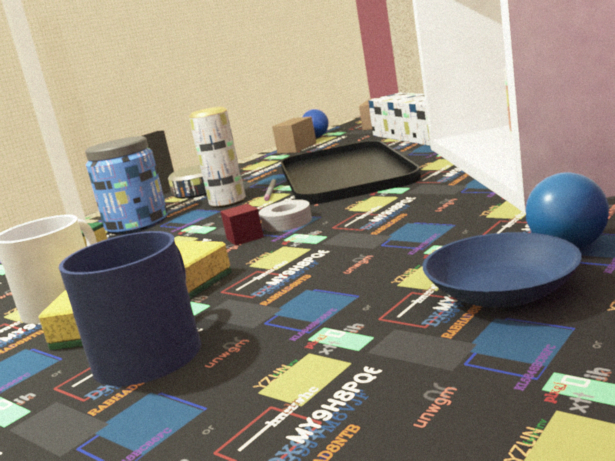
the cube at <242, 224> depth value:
75 centimetres
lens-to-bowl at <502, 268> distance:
55 centimetres
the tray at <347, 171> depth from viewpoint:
99 centimetres
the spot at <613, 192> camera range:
68 centimetres
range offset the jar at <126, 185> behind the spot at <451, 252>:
31 centimetres
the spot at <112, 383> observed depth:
49 centimetres
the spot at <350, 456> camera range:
36 centimetres
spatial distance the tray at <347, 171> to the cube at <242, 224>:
28 centimetres
